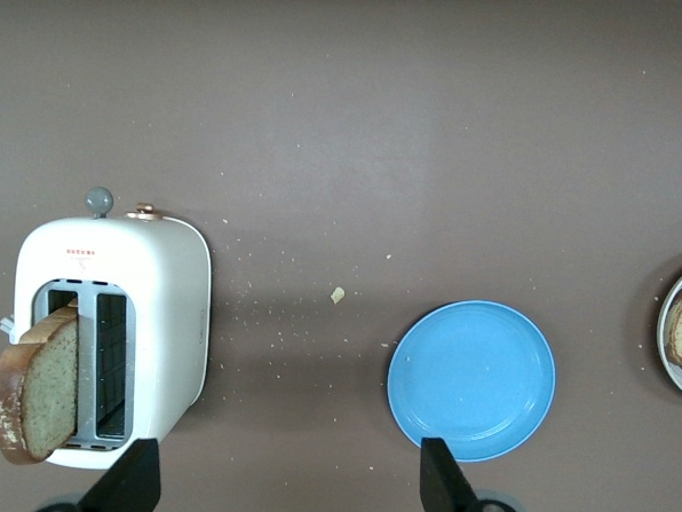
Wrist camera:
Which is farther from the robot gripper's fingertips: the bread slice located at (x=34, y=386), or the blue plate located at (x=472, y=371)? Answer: The blue plate
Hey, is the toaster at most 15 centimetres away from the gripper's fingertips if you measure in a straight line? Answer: No
